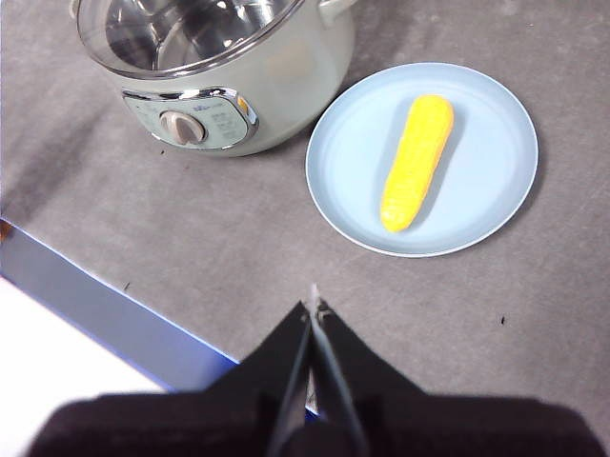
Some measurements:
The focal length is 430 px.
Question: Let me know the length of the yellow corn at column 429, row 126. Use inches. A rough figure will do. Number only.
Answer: 5

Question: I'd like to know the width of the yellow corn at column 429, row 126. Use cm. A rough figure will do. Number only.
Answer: 3

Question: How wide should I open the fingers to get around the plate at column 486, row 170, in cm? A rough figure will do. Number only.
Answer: 20

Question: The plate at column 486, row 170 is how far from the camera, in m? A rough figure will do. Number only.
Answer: 0.38

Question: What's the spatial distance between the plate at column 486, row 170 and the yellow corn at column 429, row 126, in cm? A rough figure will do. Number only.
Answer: 7

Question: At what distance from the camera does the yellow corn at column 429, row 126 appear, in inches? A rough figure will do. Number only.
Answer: 15

